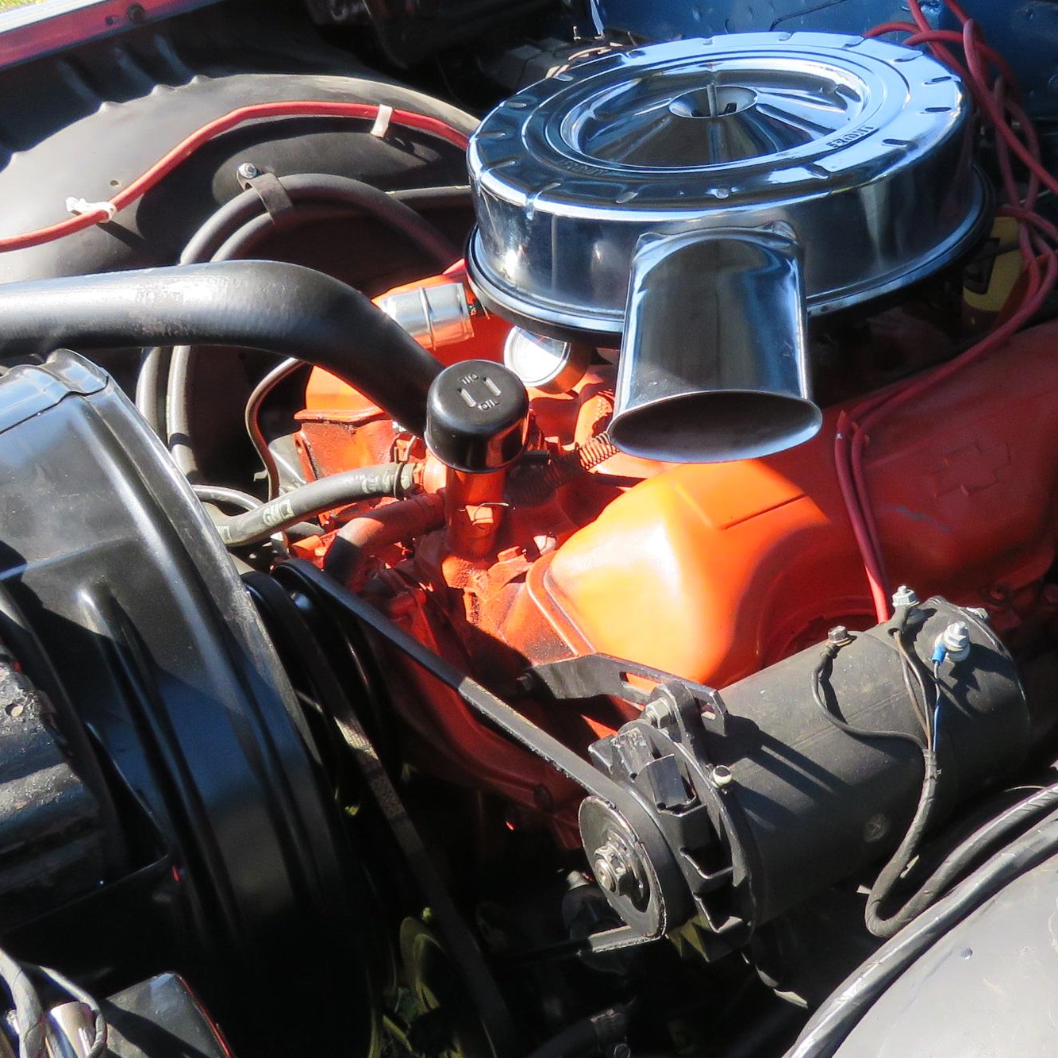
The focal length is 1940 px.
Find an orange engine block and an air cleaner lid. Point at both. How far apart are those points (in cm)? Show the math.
Orange engine block: pixel (779, 525), depth ~ 131.6 cm
Air cleaner lid: pixel (721, 167), depth ~ 138.2 cm
Gap across the image ~ 25.6 cm
Depth gap = 138.2 - 131.6 = 6.6 cm
Total distance = sqrt(gap across the image**2 + depth gap**2) = sqrt(25.6**2 + 6.6**2) = 26.4 cm
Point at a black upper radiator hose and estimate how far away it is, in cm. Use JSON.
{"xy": [147, 322], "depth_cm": 135.0}
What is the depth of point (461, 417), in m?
1.32
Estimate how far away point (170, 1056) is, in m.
0.95
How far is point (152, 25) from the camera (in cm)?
206.7
